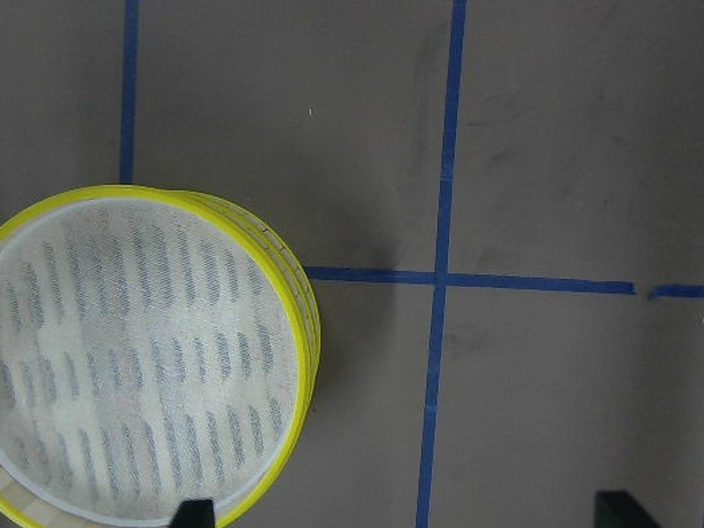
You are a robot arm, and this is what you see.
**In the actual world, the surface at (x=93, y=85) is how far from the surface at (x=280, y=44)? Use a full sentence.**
The distance of the surface at (x=93, y=85) from the surface at (x=280, y=44) is about 143 mm.

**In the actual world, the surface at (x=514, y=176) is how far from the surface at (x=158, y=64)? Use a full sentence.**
The distance of the surface at (x=514, y=176) from the surface at (x=158, y=64) is about 281 mm.

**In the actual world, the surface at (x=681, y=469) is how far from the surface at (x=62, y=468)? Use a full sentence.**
The distance of the surface at (x=681, y=469) from the surface at (x=62, y=468) is about 467 mm.

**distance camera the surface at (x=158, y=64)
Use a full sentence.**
From where the picture was taken, the surface at (x=158, y=64) is about 467 mm away.

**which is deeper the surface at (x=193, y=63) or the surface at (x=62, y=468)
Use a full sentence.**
Comparing how far the surface at (x=193, y=63) and the surface at (x=62, y=468) are from the camera, the farther is the surface at (x=193, y=63).

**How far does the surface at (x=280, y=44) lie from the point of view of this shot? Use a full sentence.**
Measured from the camera, the surface at (x=280, y=44) is 467 mm away.

